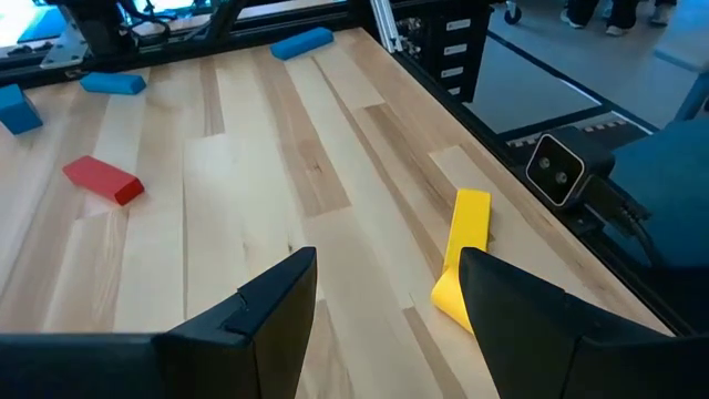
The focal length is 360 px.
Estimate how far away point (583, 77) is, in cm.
195.8
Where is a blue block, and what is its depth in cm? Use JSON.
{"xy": [316, 38], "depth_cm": 50.8}
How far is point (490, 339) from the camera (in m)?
0.087
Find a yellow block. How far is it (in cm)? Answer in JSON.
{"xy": [473, 201], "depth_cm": 26.8}
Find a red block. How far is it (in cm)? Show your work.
Position in the image: (90, 172)
Edge pixels: (97, 193), (109, 165)
Size in the image = √((109 − 97)² + (193 − 165)²) = 30 px
Actual size ≈ 2.8 cm
Depth = focal length × actual size / size in the image = 360 × 2.8 / 30 = 33.6 cm
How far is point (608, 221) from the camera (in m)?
0.240
